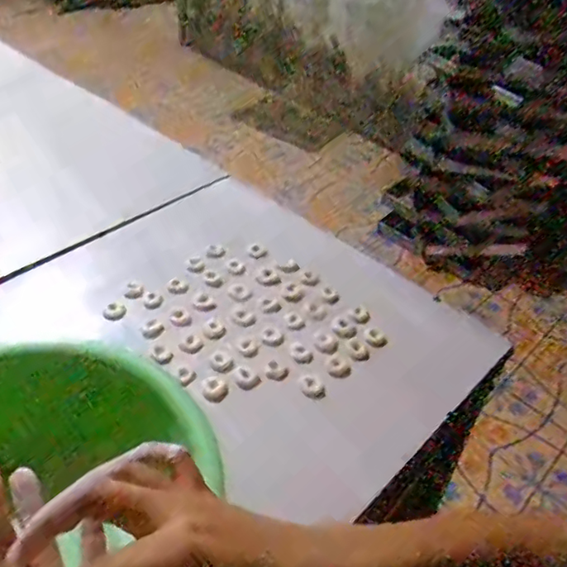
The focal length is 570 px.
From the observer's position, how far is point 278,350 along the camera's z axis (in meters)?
0.622

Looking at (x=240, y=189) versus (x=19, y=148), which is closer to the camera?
(x=240, y=189)

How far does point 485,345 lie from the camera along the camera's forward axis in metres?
0.742

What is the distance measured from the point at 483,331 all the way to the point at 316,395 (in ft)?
0.855

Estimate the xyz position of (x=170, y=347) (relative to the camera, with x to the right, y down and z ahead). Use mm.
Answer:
(-125, 71, 626)

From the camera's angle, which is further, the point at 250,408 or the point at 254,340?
the point at 254,340

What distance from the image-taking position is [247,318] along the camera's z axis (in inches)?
26.10

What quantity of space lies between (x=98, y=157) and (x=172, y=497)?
0.839m

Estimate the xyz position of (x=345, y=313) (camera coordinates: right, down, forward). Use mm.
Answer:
(73, 35, 662)

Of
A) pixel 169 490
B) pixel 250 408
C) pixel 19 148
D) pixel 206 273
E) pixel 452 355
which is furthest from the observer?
pixel 19 148

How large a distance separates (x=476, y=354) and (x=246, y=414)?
36.6cm

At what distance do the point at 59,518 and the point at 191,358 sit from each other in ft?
1.219

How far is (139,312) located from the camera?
0.661 metres

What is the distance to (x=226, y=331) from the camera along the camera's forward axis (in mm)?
650

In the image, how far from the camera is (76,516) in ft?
0.816

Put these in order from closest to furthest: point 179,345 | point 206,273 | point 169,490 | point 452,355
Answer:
point 169,490
point 179,345
point 206,273
point 452,355

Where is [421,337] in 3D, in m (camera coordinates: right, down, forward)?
(0.198, 0.077, 0.812)

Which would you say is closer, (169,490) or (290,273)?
(169,490)

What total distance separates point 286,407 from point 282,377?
5.3 centimetres

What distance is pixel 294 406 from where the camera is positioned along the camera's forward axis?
21.82 inches

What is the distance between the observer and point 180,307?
670mm

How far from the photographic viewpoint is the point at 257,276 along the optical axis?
710 mm

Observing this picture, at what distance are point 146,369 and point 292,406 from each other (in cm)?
15.2
